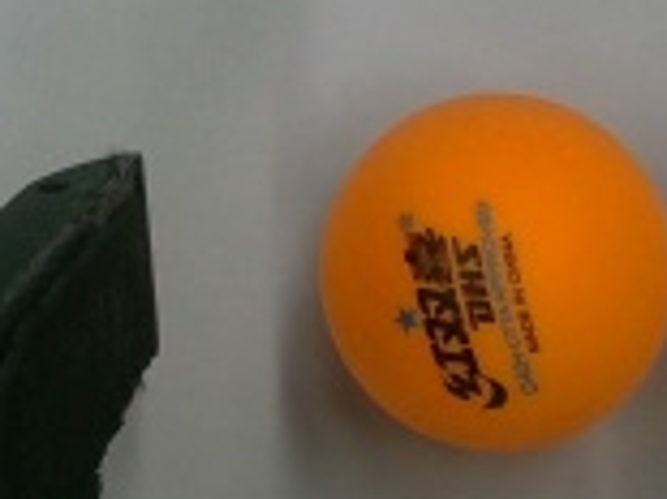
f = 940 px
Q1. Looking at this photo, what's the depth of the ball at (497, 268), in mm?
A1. 92

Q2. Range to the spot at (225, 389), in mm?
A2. 137

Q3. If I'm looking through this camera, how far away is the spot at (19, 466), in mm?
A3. 71

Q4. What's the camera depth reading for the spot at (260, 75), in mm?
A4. 142

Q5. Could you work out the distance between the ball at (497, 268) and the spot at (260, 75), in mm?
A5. 64

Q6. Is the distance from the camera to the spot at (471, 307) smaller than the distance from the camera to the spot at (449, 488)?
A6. yep

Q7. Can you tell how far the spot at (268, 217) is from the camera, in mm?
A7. 139

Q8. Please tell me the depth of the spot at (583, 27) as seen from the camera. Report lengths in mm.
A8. 133

